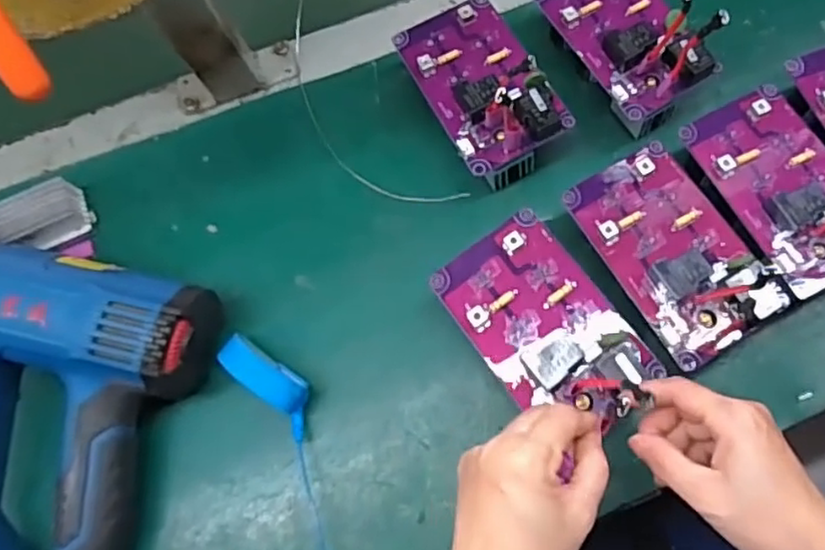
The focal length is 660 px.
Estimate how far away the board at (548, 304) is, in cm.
40.9
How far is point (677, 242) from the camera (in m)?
0.42
